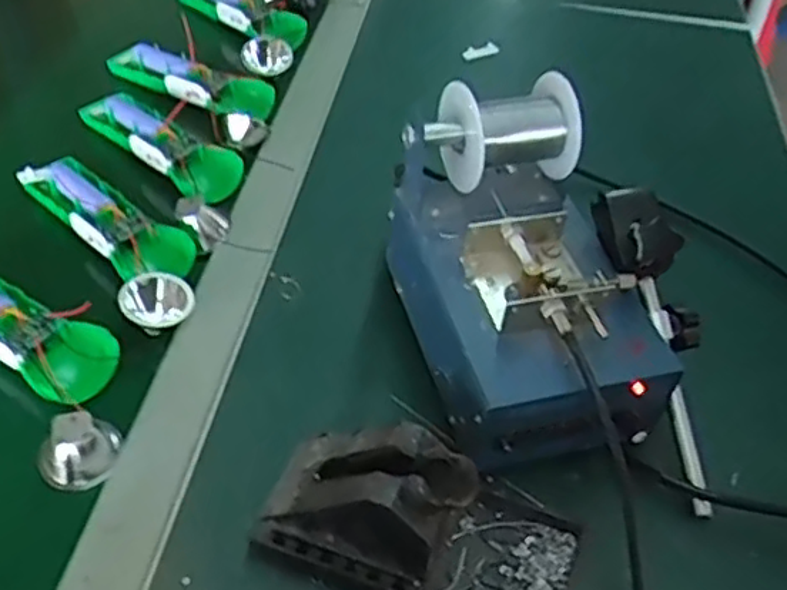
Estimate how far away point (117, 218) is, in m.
0.541
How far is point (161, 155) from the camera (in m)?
0.593
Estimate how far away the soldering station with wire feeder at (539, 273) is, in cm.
46.3
